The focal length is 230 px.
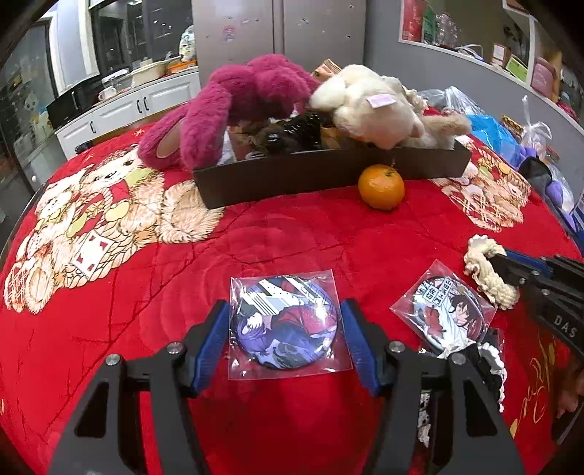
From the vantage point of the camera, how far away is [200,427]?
7.7 cm

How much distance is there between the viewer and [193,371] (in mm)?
65

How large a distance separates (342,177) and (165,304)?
164mm

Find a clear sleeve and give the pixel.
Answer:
(285, 325)

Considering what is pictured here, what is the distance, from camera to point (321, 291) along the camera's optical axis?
0.400ft

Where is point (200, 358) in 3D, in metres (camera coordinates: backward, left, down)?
(-0.071, 0.032, 0.042)

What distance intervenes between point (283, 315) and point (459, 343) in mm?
105

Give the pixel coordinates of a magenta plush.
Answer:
(233, 106)

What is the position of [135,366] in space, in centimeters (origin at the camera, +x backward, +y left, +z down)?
(-6.2, 5.8, 4.7)

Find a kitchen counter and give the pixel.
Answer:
(119,96)

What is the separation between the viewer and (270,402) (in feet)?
0.29

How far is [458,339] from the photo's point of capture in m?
0.09

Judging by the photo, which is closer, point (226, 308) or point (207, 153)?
point (226, 308)

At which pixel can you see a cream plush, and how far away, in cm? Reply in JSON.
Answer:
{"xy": [369, 102], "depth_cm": 12.3}

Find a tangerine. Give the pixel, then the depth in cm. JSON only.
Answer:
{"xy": [381, 186], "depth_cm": 15.7}

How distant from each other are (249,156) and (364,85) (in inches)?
5.13

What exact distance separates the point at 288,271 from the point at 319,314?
1.37 inches

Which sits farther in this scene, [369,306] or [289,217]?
[289,217]

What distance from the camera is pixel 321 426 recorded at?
0.08 metres

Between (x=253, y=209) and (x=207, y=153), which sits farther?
(x=253, y=209)

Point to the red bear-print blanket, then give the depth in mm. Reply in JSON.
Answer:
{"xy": [109, 292], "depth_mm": 123}

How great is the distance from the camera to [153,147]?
0.597ft

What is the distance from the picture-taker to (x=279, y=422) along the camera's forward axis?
81 millimetres
